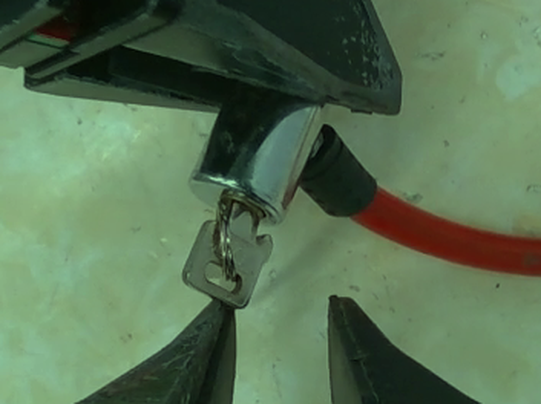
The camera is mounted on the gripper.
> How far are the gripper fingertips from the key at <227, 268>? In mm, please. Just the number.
23
